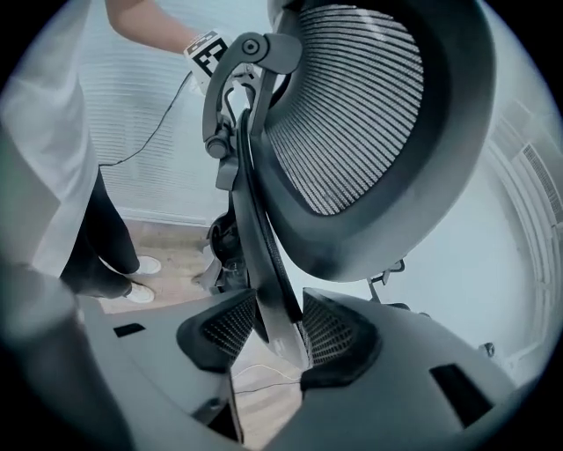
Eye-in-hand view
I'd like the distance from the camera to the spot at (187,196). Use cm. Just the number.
90.1
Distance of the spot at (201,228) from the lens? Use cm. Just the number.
109.6
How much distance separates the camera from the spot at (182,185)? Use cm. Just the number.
82.1
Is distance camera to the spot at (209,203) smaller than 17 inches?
Nope.
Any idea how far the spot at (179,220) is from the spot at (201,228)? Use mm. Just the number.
205
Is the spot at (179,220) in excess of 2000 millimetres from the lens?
Nope.
